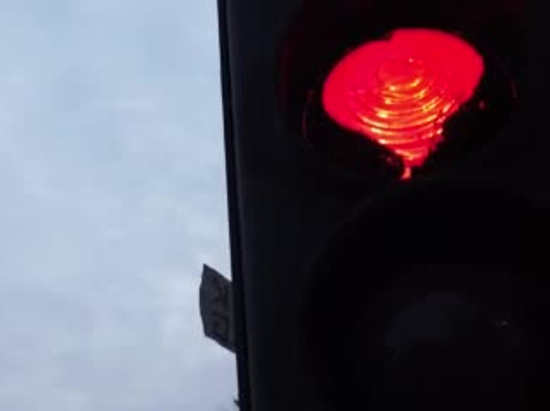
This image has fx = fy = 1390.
Depth of the small gray sign from the viewer, in m? A rough figure will do. Leave out the unit.

4.9

